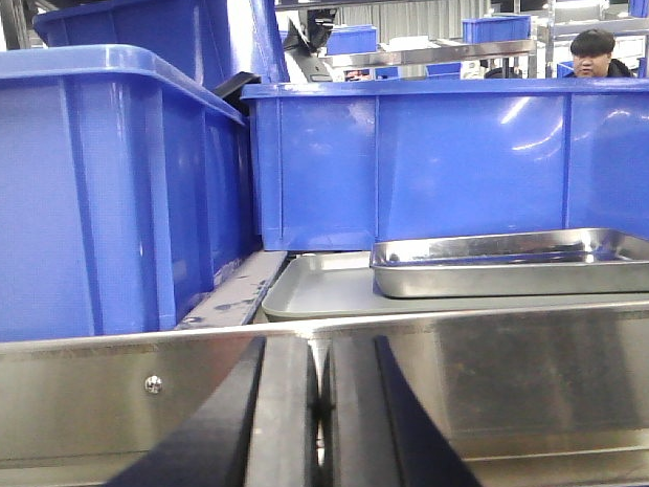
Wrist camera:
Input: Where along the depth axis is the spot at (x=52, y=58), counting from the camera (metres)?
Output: Roughly 0.262 m.
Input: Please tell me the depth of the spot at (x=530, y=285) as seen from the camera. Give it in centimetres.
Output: The spot at (x=530, y=285) sits about 39.6 cm away.
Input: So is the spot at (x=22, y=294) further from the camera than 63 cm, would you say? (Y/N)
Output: N
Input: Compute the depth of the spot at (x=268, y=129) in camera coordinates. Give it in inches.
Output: It's 21.3 in away.
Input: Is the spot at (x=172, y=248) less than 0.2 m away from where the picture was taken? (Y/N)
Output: N
